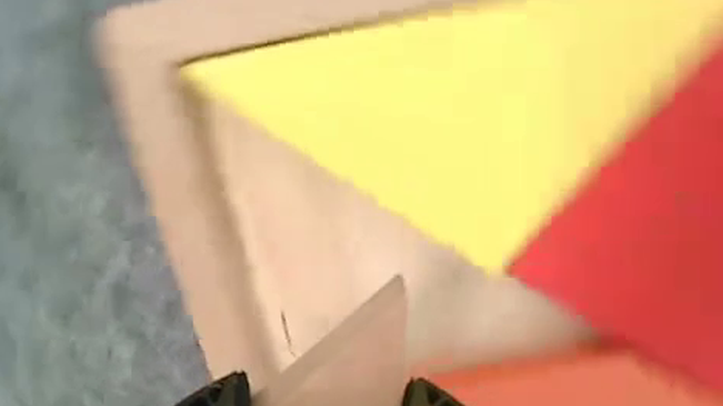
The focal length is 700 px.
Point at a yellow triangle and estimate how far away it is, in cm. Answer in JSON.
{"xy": [470, 113], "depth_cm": 12.8}
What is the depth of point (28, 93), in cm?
13.4
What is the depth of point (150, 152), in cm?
13.3
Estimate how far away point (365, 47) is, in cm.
12.4
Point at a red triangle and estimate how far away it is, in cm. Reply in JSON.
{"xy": [660, 252], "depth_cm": 13.8}
